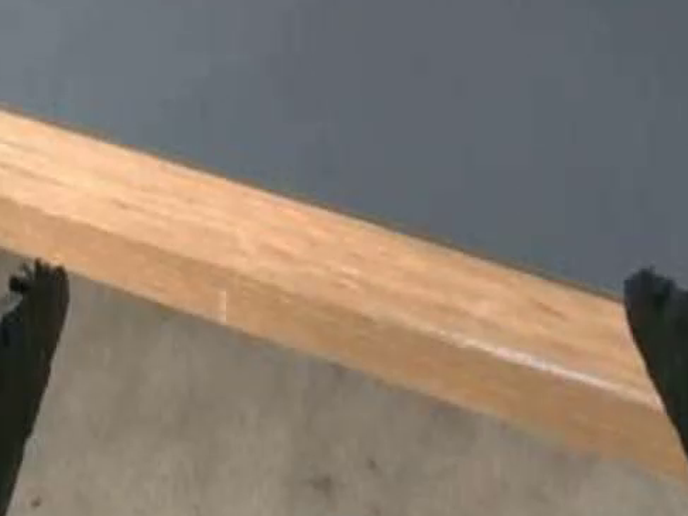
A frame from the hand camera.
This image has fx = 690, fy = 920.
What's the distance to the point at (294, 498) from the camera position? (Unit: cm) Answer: The point at (294, 498) is at a depth of 100 cm.
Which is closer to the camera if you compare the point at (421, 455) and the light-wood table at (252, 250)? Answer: Between the point at (421, 455) and the light-wood table at (252, 250), the one closer to the camera is the light-wood table at (252, 250).
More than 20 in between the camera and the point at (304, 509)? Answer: yes
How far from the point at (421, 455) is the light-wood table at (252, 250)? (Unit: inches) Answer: A straight line from the light-wood table at (252, 250) to the point at (421, 455) would be 33 in long.
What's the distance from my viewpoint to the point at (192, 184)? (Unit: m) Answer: The point at (192, 184) is at a depth of 0.25 m.
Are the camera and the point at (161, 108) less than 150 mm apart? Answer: no
